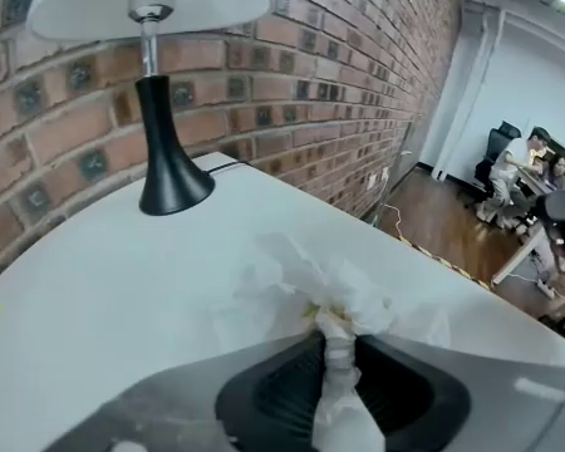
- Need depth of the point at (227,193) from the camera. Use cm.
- About 24.0 cm.
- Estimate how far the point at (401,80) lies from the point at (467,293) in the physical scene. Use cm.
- ~115.6 cm
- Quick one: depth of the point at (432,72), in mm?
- Maybe 1063 mm.
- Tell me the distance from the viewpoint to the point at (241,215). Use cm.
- The depth is 20.6 cm.
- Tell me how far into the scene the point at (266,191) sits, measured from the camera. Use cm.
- 24.4 cm, roughly.
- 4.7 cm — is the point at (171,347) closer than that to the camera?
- no
